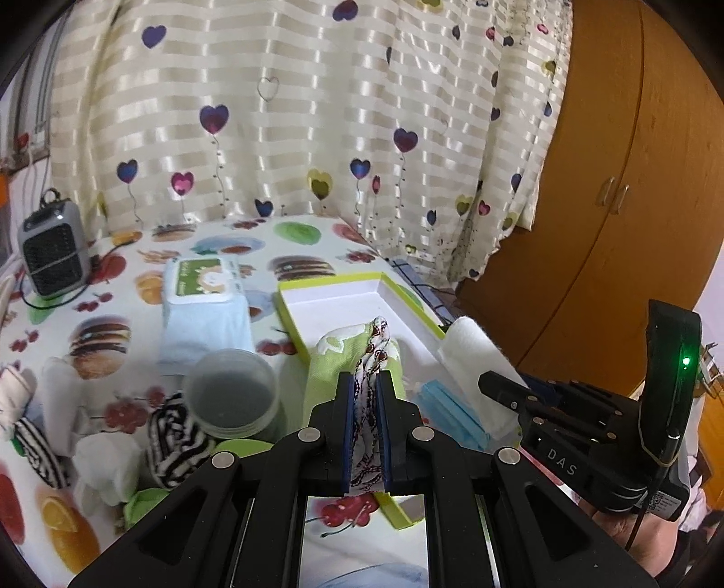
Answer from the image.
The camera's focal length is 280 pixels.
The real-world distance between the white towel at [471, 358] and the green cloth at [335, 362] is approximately 0.125 meters.
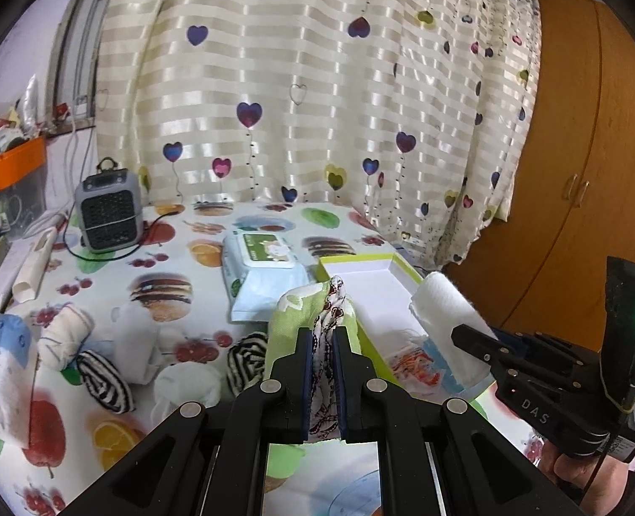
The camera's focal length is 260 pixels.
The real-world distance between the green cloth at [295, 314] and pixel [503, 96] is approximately 0.990 meters.
